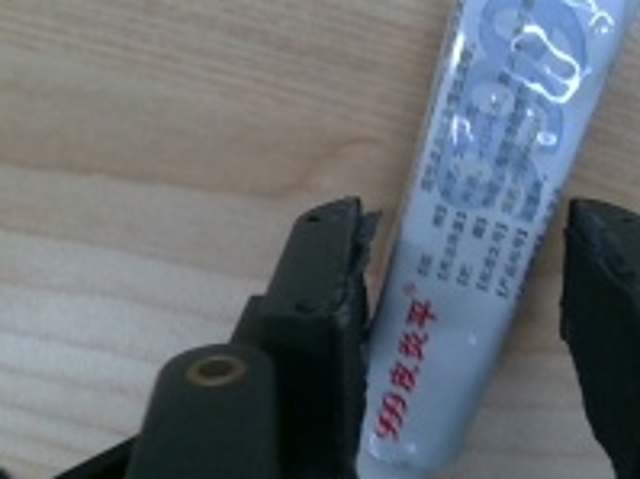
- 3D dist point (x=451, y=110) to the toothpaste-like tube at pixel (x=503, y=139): 0.8 cm
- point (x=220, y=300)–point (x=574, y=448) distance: 6.8 cm
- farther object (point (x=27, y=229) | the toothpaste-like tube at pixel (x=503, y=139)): point (x=27, y=229)
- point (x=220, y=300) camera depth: 12.3 cm
